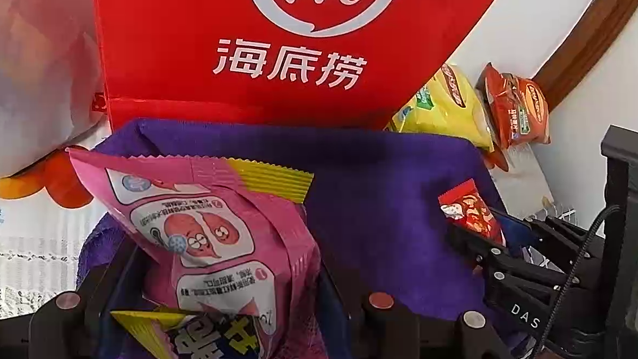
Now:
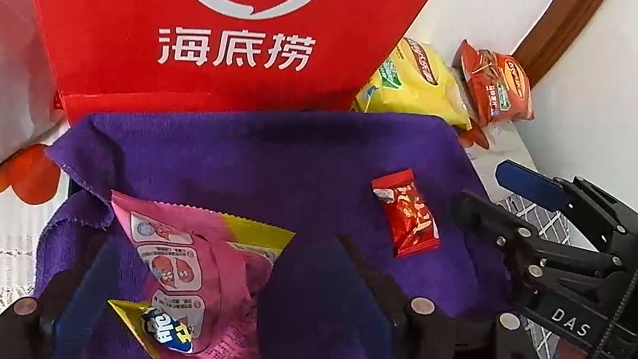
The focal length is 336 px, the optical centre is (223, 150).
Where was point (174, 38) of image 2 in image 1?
[233, 50]
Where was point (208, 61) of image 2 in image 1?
[263, 75]
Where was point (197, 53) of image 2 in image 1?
[253, 66]
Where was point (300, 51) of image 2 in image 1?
[351, 71]
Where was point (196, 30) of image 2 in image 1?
[256, 43]
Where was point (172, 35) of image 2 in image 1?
[231, 46]
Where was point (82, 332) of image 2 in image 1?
moved
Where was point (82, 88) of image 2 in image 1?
[133, 93]
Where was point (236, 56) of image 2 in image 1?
[291, 71]
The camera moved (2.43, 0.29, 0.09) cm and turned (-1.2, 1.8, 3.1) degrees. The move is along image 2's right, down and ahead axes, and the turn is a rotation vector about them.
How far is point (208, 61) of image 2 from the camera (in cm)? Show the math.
In image 1: (263, 75)
Lens distortion: small
Without the rotation = (263, 75) rotated by (1.2, -1.8, -3.1) degrees = (248, 66)
Disparity in x = 248 - 208 = 40 px
Pixels from centre = 248 - 223 = 25 px
Depth = (focal length · move right - pixels from centre · move ahead) / disparity = (336 · 2.43 - 25 · 0.09) / 40 = (816.48 - 2.25) / 40 = 814.23 / 40 = 20.4 cm
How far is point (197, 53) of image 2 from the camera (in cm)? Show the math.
In image 1: (253, 66)
Lens distortion: small
Without the rotation = (253, 66) rotated by (1.2, -1.8, -3.1) degrees = (238, 57)
Disparity in x = 238 - 197 = 41 px
Pixels from centre = 238 - 223 = 15 px
Depth = (focal length · move right - pixels from centre · move ahead) / disparity = (336 · 2.43 - 15 · 0.09) / 41 = (816.48 - 1.35) / 41 = 815.13 / 41 = 19.9 cm
